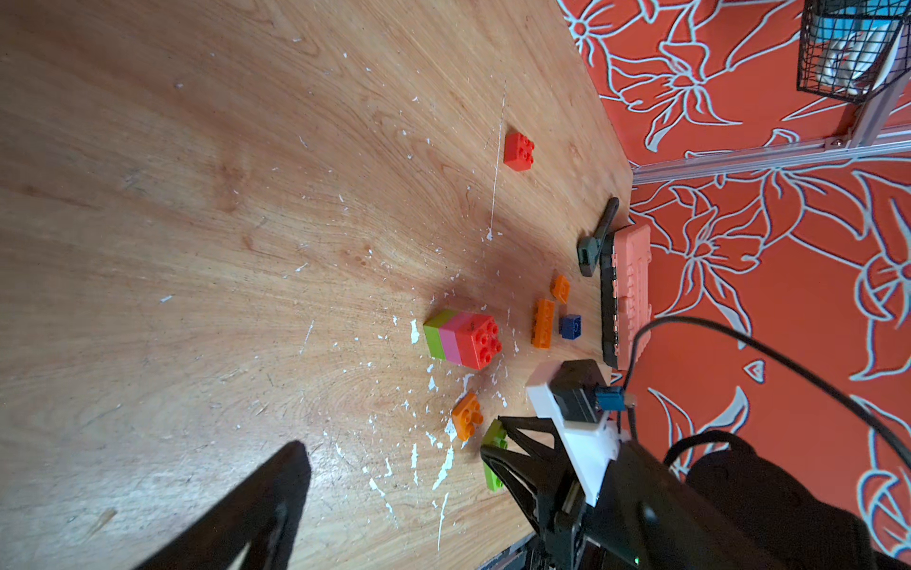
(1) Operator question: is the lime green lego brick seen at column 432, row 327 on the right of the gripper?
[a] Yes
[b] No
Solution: [b]
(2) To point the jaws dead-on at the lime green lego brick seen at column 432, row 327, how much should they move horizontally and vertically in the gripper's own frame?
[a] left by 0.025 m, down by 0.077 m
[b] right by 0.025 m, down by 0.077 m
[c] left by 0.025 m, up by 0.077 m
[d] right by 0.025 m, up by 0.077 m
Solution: [a]
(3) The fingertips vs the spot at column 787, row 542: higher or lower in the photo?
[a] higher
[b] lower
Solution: [a]
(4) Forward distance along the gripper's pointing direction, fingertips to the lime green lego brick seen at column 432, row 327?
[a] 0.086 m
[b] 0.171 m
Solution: [b]
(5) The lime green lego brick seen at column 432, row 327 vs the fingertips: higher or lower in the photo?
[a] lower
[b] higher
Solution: [b]
